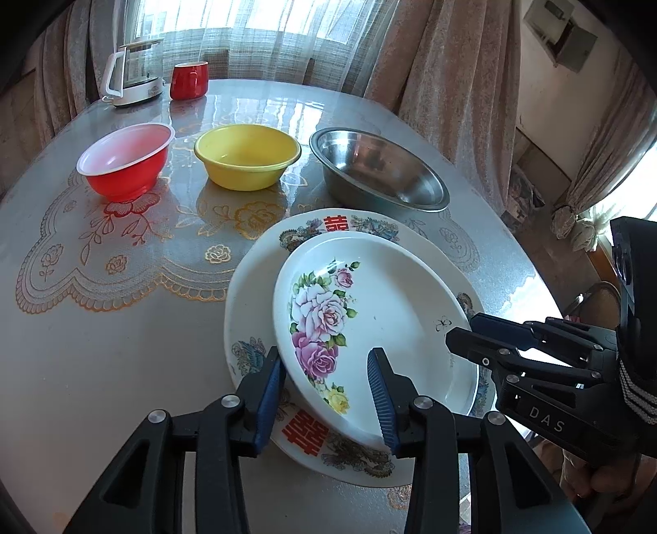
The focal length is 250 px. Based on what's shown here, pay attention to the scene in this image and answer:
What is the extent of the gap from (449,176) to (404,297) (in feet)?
1.379

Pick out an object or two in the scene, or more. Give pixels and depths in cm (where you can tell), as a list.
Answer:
- red bowl (125, 162)
- red mug (189, 80)
- yellow bowl (246, 158): 27.3 cm
- steel bowl (378, 176): 31.0 cm
- white rose plate (381, 311): 18.3 cm
- glass kettle (134, 71)

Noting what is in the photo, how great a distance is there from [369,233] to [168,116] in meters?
0.446

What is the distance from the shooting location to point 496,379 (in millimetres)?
110

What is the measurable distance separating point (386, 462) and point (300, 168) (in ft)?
1.039

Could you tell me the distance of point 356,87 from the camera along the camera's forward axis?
0.843 metres

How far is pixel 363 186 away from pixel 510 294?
0.265 m

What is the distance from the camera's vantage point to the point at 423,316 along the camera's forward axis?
0.188 m

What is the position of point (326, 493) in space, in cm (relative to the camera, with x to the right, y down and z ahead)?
(0.0, 12.9, 11.8)

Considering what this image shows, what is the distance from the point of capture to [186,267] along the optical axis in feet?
0.583

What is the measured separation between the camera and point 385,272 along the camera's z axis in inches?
7.56

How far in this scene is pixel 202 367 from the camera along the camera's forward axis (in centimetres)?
14.2

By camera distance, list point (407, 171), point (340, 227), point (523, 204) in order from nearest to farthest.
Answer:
point (340, 227), point (407, 171), point (523, 204)

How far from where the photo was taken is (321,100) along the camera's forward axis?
0.541 m

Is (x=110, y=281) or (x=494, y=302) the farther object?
(x=494, y=302)

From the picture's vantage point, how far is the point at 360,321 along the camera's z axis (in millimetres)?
174

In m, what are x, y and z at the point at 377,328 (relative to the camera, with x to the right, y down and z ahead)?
(0.036, 0.030, 0.176)

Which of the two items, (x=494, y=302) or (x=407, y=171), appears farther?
(x=407, y=171)
